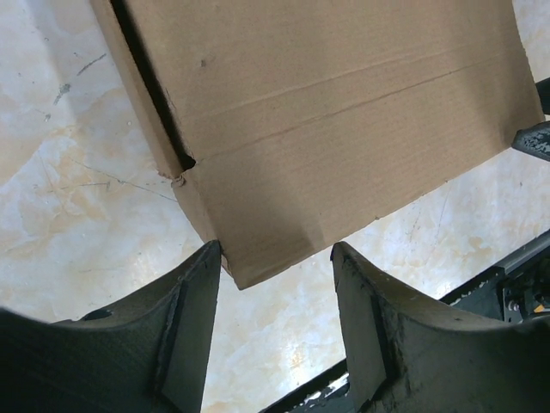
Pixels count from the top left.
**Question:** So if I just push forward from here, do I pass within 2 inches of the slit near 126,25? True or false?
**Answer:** false

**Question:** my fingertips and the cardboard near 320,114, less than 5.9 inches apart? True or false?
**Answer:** true

